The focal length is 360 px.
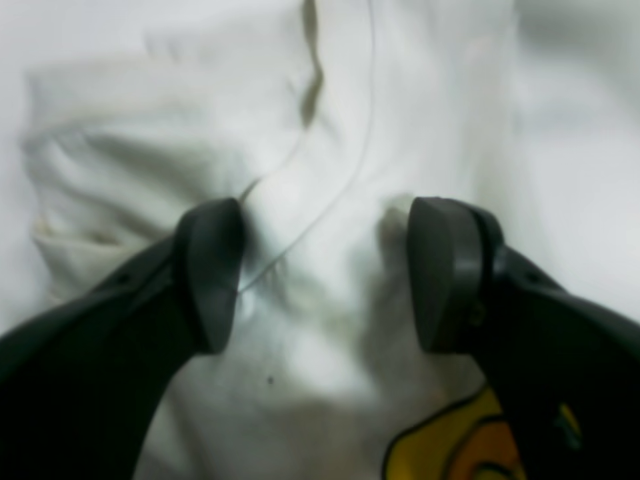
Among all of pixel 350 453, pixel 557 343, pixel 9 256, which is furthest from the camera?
pixel 9 256

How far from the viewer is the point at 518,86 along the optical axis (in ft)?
0.481

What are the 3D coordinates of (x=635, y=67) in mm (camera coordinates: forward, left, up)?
(141, -128, 71)

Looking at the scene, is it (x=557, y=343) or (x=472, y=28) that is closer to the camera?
(x=557, y=343)

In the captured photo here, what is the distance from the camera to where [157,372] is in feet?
0.262

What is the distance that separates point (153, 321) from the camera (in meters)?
0.076

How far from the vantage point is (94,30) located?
19.7 centimetres

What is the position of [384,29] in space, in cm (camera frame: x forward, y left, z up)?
(14.7, -2.6, 8.6)

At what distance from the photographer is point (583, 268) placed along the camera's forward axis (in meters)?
0.131

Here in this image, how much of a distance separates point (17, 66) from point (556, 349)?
10.92 inches

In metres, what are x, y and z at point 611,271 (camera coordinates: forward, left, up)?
(0.129, -0.108, -0.011)

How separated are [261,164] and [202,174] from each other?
23 mm

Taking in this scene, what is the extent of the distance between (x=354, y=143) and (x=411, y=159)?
0.023 m

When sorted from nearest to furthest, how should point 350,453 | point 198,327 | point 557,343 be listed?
1. point 557,343
2. point 198,327
3. point 350,453

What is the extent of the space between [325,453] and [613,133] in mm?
163

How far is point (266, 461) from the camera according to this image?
12.4cm

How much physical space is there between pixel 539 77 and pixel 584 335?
12.9 cm

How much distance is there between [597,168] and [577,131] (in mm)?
17

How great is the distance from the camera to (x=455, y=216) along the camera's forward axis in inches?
3.29

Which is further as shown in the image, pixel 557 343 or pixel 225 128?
pixel 225 128

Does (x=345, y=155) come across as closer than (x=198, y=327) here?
No

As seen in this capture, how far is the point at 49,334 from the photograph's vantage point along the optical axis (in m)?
0.059

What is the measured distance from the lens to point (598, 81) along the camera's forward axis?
0.143m
